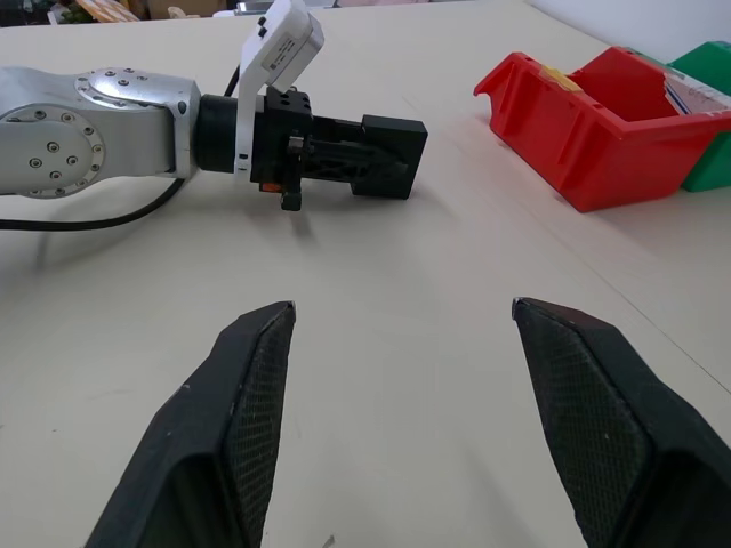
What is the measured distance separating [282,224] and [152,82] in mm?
113

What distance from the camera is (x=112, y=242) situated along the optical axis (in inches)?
11.01

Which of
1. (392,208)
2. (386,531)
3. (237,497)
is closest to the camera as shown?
(237,497)

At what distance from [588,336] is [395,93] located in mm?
446

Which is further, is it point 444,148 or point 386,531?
point 444,148

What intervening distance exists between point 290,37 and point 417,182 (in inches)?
6.24

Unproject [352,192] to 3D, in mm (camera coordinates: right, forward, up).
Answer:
(-5, 329, 59)

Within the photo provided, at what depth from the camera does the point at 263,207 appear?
1.033 feet

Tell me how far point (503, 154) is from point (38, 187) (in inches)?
13.93

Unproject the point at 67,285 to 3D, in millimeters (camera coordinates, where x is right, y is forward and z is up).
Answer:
(-167, 255, -7)

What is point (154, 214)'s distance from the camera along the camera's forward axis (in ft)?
0.98

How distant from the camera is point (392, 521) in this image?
0.18m

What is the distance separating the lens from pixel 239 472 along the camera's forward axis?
6.2 centimetres

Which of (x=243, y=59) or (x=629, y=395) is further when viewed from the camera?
(x=243, y=59)

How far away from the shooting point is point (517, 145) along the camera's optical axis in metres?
0.40

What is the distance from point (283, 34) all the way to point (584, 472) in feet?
0.79

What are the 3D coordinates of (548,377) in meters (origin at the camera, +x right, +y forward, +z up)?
(0.036, 0.086, -0.020)

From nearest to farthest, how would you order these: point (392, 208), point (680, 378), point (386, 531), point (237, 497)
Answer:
point (237, 497), point (386, 531), point (680, 378), point (392, 208)

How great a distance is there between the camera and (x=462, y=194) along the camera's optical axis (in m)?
0.36

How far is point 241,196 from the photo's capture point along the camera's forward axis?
32.0cm

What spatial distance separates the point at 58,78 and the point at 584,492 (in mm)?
300

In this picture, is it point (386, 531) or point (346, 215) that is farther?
point (346, 215)

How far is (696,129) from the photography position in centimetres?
31.3
